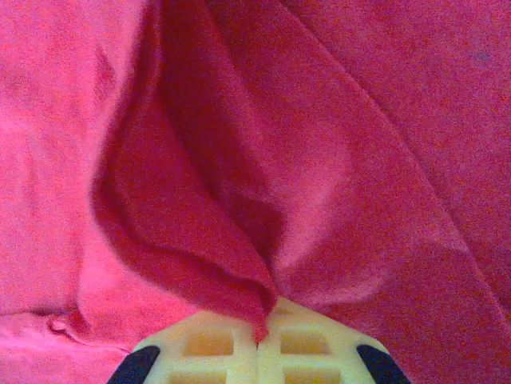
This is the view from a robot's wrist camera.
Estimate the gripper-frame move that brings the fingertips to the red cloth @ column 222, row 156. 1.0 cm to the left, 4.2 cm up, 1.7 cm forward
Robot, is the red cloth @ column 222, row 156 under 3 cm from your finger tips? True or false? false
